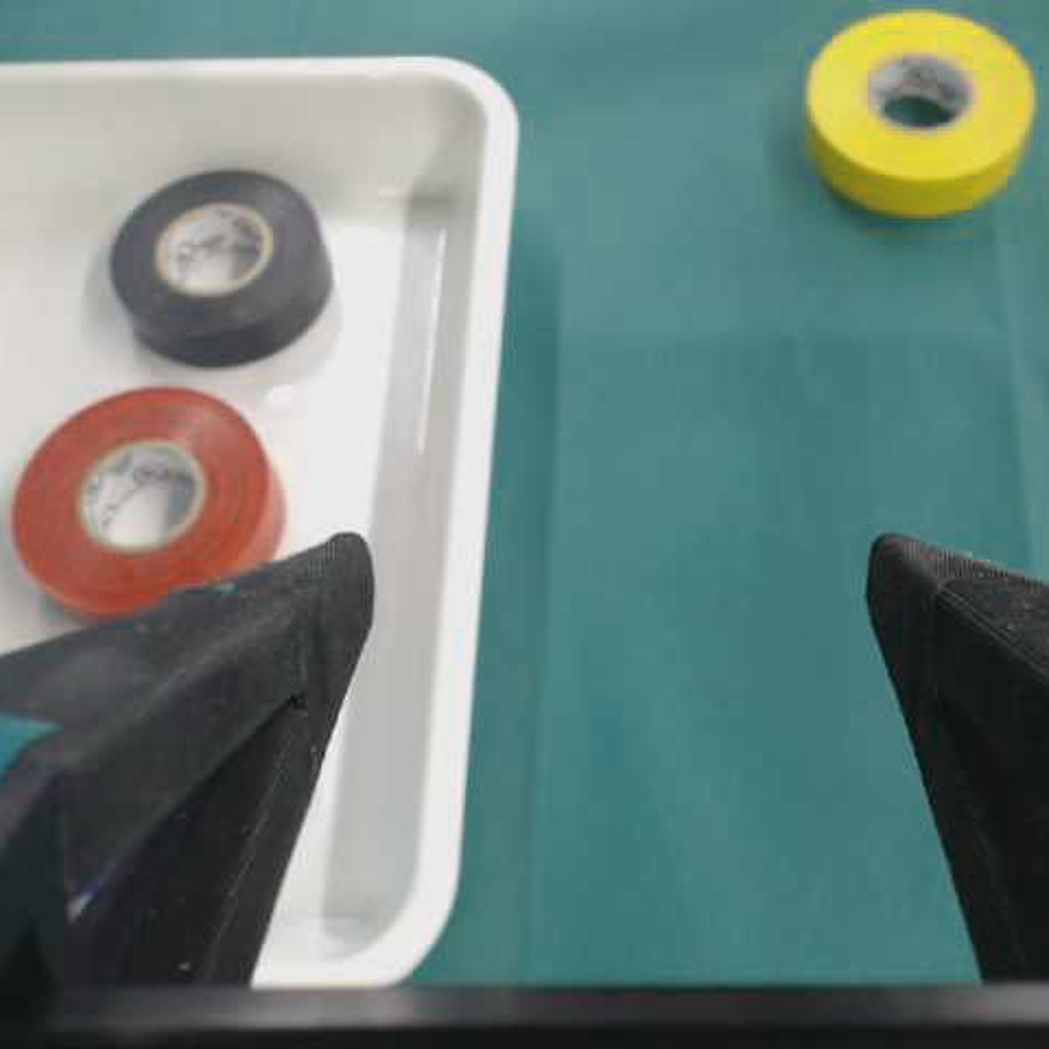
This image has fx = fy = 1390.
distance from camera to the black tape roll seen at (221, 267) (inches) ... 18
